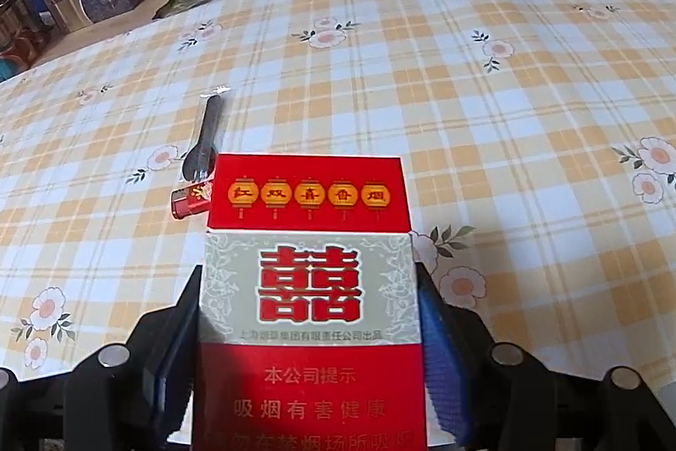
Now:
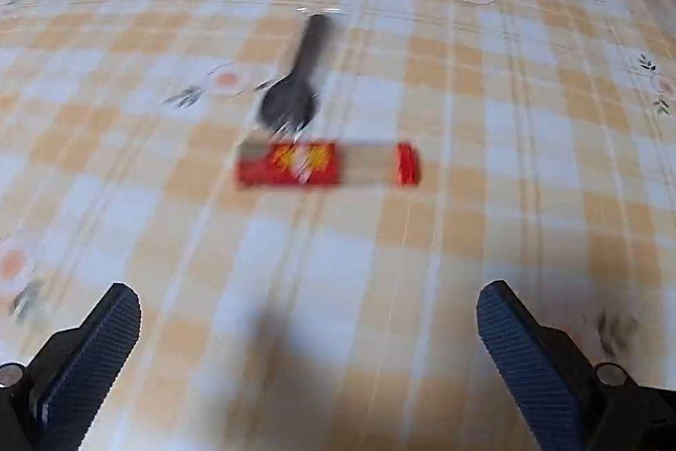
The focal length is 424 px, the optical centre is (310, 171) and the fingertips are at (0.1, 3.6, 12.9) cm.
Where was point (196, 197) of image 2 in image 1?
[153, 233]
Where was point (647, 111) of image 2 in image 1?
[477, 74]
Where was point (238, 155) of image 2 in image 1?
[171, 201]
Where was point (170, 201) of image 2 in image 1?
[138, 240]
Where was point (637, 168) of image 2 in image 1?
[463, 121]
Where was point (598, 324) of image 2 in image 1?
[432, 237]
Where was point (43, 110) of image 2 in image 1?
[47, 211]
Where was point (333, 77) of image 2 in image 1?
[227, 136]
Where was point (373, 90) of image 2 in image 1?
[254, 136]
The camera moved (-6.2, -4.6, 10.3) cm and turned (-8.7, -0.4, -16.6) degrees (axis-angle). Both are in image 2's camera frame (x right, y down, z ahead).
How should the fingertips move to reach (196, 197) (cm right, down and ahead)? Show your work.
Match in image 1: (153, 233)
Lens distortion: small
Corrected for the turn = (153, 233) rotated by (8.7, 0.4, 16.6) degrees = (155, 122)
Disparity in y = 122 − 197 = -75 px
Pixels from centre = 122 − 171 = -49 px
Depth = (focal length × move down − pixels from centre × move ahead) ÷ disparity = (424 × (-4.6) − (-49) × 10.3) ÷ (-75) = (-1950.4 − (-504.7)) ÷ (-75) = -1445.7 ÷ (-75) = 19.3 cm
Right of the camera = (x − centre x) × depth ÷ focal length = (196 − 310) × 19.3 ÷ 424 = -5.2 cm
Down from the camera = (y − centre y) × depth ÷ focal length = (197 − 171) × 19.3 ÷ 424 = 1.2 cm
Offset = (right, down, depth) − fingertips = (-5.2, 1.2, 19.3) − (0.1, 3.6, 12.9) = (-5.3, -2.4, 6.4) cm
Between the fingers? no
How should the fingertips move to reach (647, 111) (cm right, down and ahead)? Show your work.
Match in image 1: (477, 74)
Lens distortion: too large to triangulate
Depth ≈ 22.2 cm
Right of the camera ≈ 23.4 cm
Down from the camera ≈ -4.2 cm
Offset = (right, down, depth) − fingertips = (23.4, -4.2, 22.2) − (0.1, 3.6, 12.9) = (23.3, -7.8, 9.3) cm
Between the fingers? no
